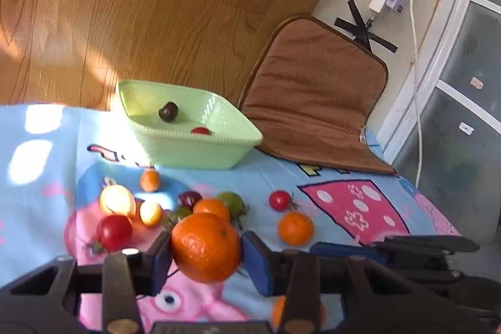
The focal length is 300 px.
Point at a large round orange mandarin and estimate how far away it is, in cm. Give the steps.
Position in the image: (206, 247)
Edge pixels: (206, 212), (206, 282)
Size in the image = 282 - 212 = 70 px
True size ≈ 3.5 cm
Depth = focal length · true size / size in the image = 300 · 3.5 / 70 = 15.0 cm
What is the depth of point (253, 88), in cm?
53.0
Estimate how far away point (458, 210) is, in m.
0.56
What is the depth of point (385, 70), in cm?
61.5
